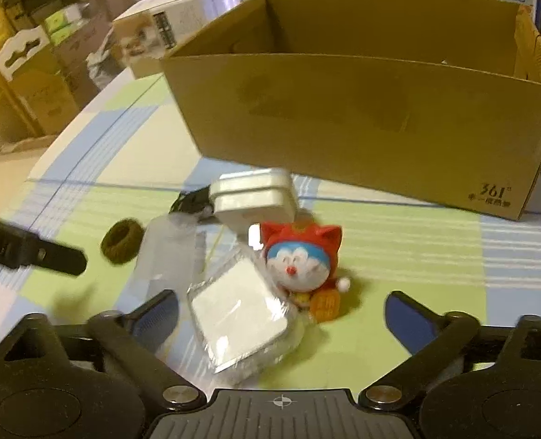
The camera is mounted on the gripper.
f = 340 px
**camera distance: the wrapped block at x=238, y=315 less than the spot at x=406, y=376? Yes or no?**
no

**what is distance between the wrapped block at x=238, y=315 and the spot at x=47, y=259**
about 122 millimeters

**What's the z-distance of the spot at x=143, y=322 from the camera?**
about 101 millimeters

**How far are the spot at x=295, y=293 and the spot at x=170, y=118 from each other?**
about 356 millimeters

**Give me the depth of the spot at x=170, y=118.**
about 469 millimeters

**Find the distance between the spot at x=357, y=190 and the camera.**
about 304 millimeters

